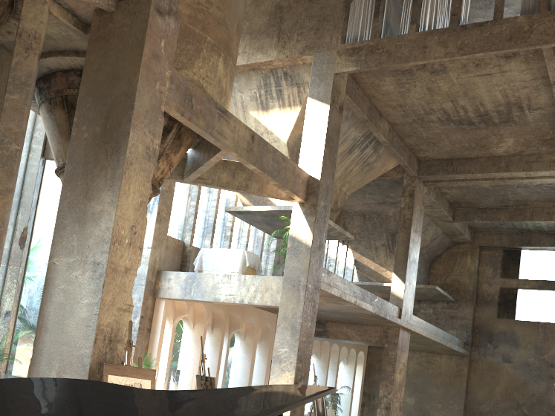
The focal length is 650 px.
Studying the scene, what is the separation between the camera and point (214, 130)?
1184 cm

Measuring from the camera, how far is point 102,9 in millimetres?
9510

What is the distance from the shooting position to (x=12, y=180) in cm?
860

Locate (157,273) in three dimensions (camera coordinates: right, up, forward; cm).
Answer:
(-317, -172, 1700)

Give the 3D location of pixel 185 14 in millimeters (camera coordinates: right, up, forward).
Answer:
(-1584, 3264, 11561)

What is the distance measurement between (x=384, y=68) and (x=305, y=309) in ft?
18.5

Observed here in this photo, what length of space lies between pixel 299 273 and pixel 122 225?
6795mm

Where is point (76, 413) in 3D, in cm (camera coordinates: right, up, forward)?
(-52, -53, 162)

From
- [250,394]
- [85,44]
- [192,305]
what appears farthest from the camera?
[192,305]

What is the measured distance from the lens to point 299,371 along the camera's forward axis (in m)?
14.1

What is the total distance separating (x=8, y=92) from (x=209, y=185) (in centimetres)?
631

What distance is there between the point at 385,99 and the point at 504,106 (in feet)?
9.83

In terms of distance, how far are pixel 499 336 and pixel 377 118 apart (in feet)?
46.4

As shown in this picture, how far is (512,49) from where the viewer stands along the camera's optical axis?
13863 mm

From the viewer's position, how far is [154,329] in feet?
54.7

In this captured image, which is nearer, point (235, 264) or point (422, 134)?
point (235, 264)

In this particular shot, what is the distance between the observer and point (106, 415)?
5.25 ft

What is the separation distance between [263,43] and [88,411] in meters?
16.0

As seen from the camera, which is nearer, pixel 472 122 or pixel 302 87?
pixel 302 87

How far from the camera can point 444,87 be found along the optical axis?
16997 mm

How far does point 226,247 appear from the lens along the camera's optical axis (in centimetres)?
1989

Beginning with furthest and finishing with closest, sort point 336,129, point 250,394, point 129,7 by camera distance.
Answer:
point 336,129, point 129,7, point 250,394

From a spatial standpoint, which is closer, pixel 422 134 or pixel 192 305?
pixel 192 305
